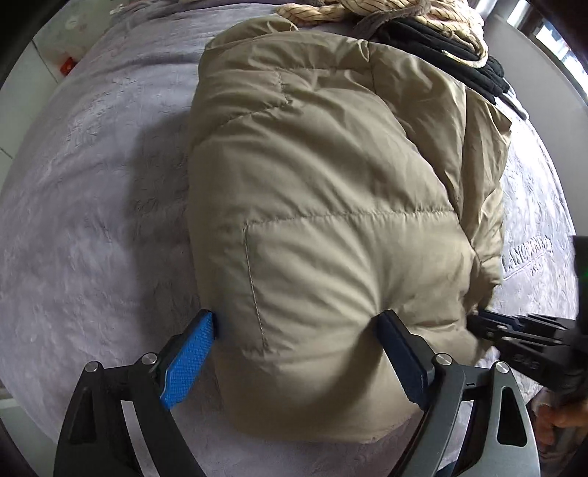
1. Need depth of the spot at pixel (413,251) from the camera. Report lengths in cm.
11.0
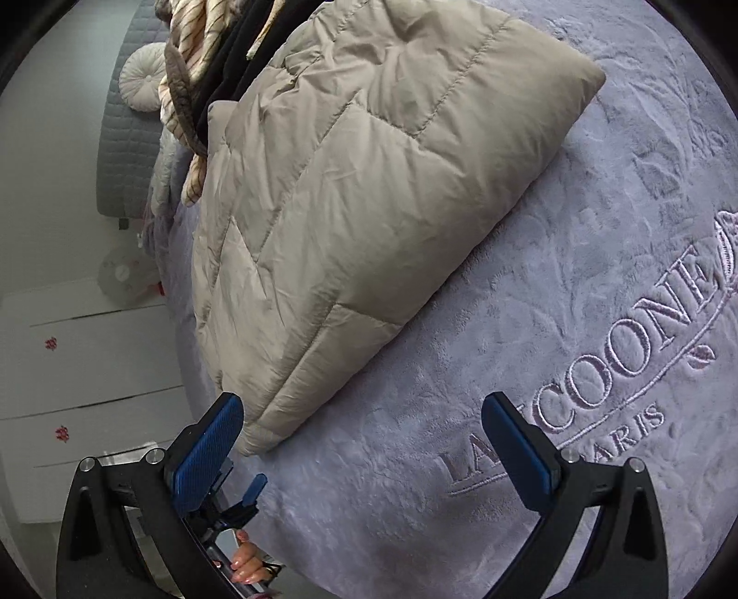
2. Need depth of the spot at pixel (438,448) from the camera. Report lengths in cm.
17.0
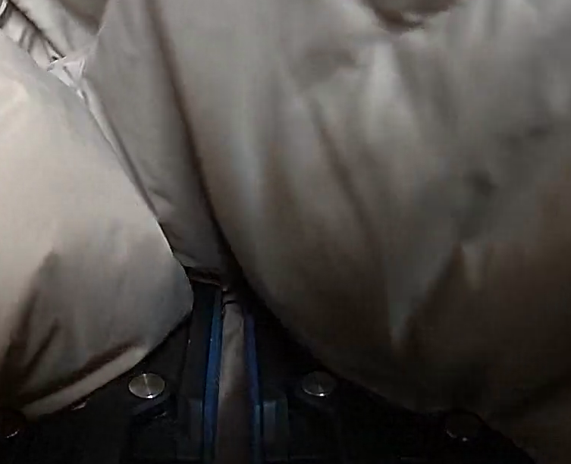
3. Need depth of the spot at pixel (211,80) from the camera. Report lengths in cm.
7.1
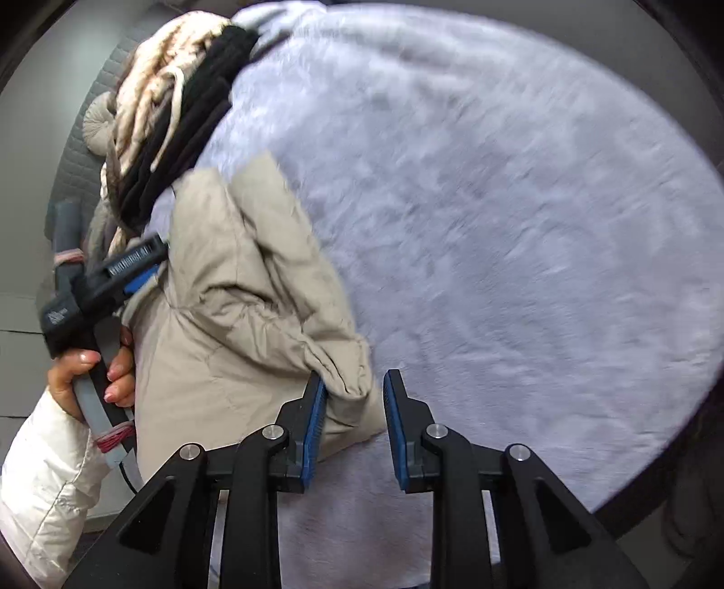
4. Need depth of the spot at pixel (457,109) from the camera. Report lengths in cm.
15.8
